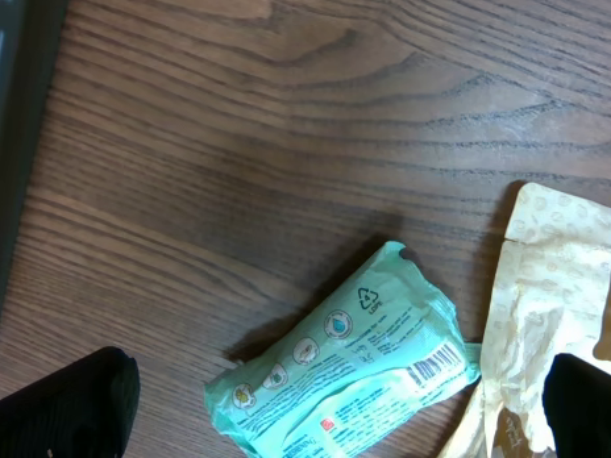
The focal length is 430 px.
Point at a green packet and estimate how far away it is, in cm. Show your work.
Pixel: (374, 359)
Edges: (300, 323), (387, 433)
Apparent size = sqrt((387 - 300)^2 + (433 - 323)^2) = 140 px
Physical size: about 6.8 cm
Depth = focal length * physical size / apparent size = 430 * 6.8 / 140 = 20.9 cm
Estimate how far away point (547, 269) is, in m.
0.177
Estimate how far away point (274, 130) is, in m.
0.202
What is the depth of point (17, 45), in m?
0.168
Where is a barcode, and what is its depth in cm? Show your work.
Pixel: (444, 359)
Edges: (414, 379), (454, 352)
Apparent size = sqrt((454 - 414)^2 + (379 - 352)^2) = 48 px
Physical size: about 2.3 cm
Depth = focal length * physical size / apparent size = 430 * 2.3 / 48 = 20.6 cm
